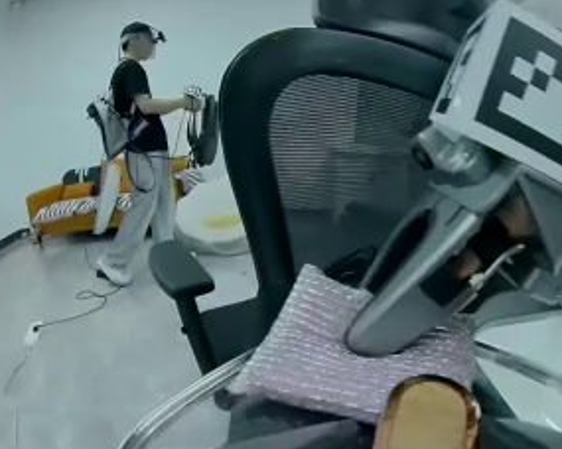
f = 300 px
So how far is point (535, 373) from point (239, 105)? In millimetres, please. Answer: 317 millimetres
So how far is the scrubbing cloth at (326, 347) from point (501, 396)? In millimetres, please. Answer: 129 millimetres
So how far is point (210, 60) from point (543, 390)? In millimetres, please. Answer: 3597 millimetres
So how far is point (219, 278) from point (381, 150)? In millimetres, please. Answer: 2039 millimetres
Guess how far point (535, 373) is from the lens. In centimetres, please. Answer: 14 centimetres
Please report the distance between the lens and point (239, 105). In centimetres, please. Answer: 26 centimetres
